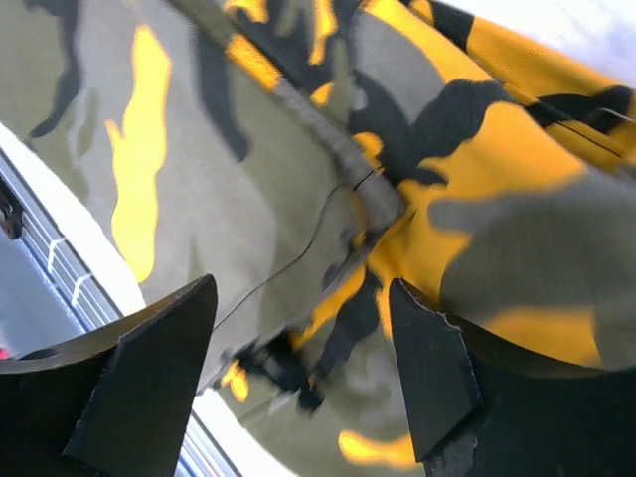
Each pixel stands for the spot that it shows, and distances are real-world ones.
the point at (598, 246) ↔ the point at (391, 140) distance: 0.073 m
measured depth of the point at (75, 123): 0.263 m
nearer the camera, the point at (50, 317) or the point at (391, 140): the point at (391, 140)
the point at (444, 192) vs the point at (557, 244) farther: the point at (444, 192)
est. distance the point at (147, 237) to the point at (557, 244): 0.231 m
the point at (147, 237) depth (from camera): 0.254 m
